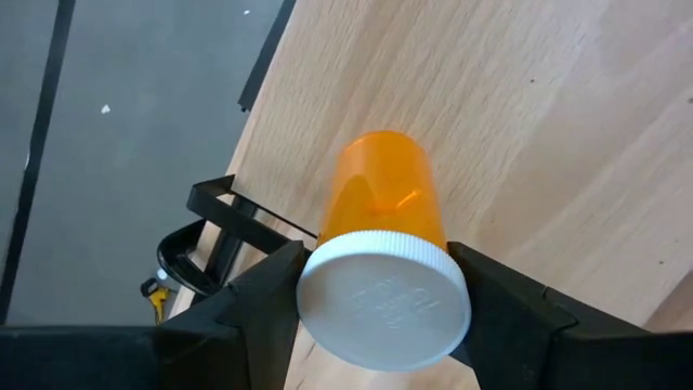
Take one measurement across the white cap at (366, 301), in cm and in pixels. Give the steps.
True span ≈ 4.1 cm
Edges: (298, 301), (469, 301)
Span in pixels = 469 − 298 = 171 px
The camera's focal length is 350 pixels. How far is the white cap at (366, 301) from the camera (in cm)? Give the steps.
Distance from the camera = focal length × true span ÷ span in pixels = 350 × 4.1 ÷ 171 = 8.4 cm
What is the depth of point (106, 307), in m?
1.640
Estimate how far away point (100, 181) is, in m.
1.486
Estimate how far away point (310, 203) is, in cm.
17.2
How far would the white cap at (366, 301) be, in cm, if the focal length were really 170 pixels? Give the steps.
Distance from the camera = focal length × true span ÷ span in pixels = 170 × 4.1 ÷ 171 = 4.1 cm
